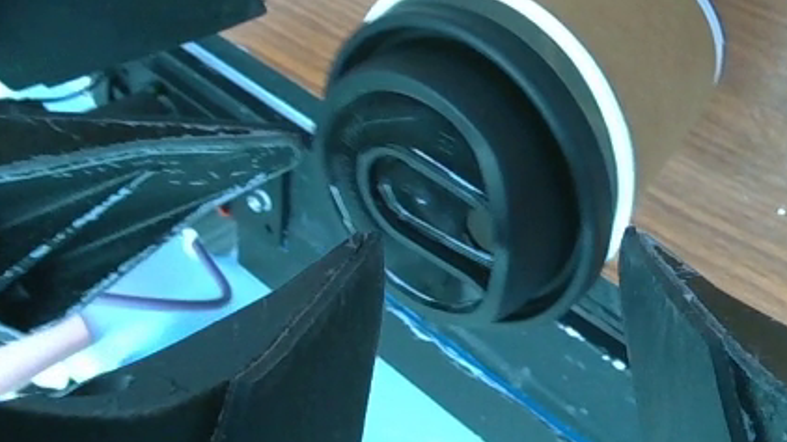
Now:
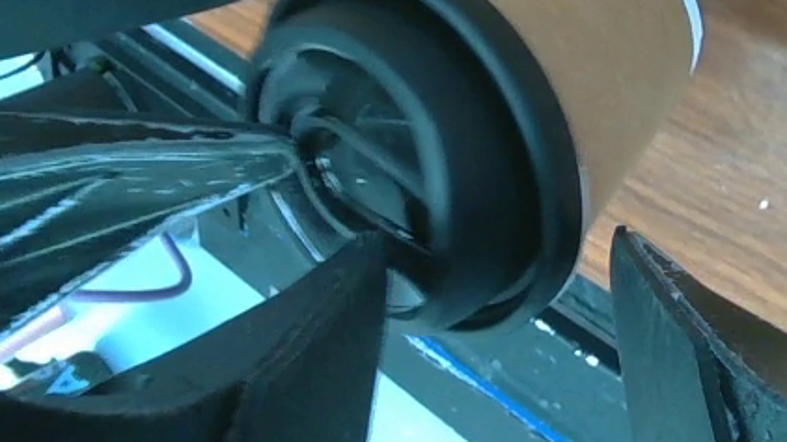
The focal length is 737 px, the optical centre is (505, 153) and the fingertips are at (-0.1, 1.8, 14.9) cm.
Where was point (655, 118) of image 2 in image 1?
[682, 125]
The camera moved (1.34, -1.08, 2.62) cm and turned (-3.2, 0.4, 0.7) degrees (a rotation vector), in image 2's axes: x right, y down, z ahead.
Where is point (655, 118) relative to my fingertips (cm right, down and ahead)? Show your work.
In image 1: (682, 125)
Lens distortion: small
With the camera's turn undone = (682, 125) rotated by (3.2, -0.4, -0.7) degrees = (677, 82)
Shift in y = 82 - 118 = -36 px
Pixels from centre = 82 - 153 = -71 px
Depth = (focal length * move down - pixels from centre * move ahead) / shift = (737 * (-1.08) - (-71) * 2.62) / (-36) = (-795.96 - (-186.02)) / (-36) = -609.94 / (-36) = 16.9 cm
Right of the camera = (x - centre x) * depth / focal length = (655 - 505) * 16.9 / 737 = 3.4 cm
Down from the camera = (y - centre y) * depth / focal length = (118 - 153) * 16.9 / 737 = -0.8 cm
Offset = (right, down, depth) - fingertips = (3.4, -0.8, 16.9) - (-0.1, 1.8, 14.9) = (3.5, -2.6, 2.0) cm
If I closed now, would that point be between the fingertips? no
